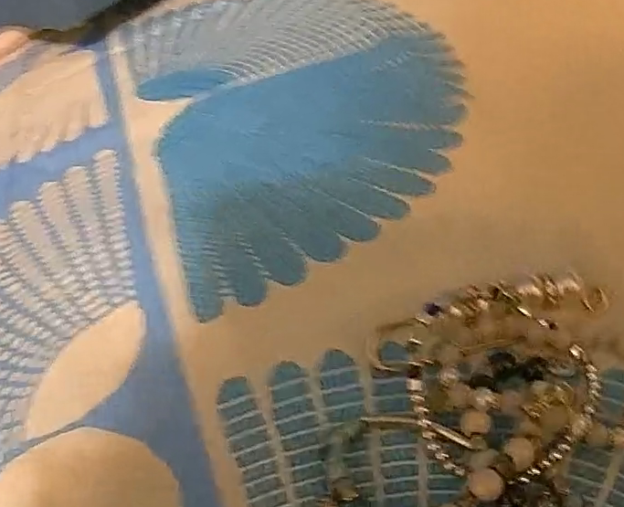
- Please tell me whether the point at (465, 375) or the blue-and-cream patterned cloth at (302, 169) is farther from the camera.
- The blue-and-cream patterned cloth at (302, 169)
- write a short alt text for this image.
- a pile of beaded jewelry on a blue and cream patterned surface.
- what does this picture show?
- a tangle of beaded jewelry lying on a blue and cream surface with a fan-like, feathery pattern.
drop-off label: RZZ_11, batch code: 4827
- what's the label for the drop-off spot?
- the drop-off label is RZZ_11.
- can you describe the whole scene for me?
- a blue and tan patterned surface that looks like fabric fills the view, with scalloped, wing-like shapes on it. a jumbled pile of beaded strands in pale, gold and dark tones sits at the lower right. something dark pokes in at the top left corner, and the picture is a bit blurry.
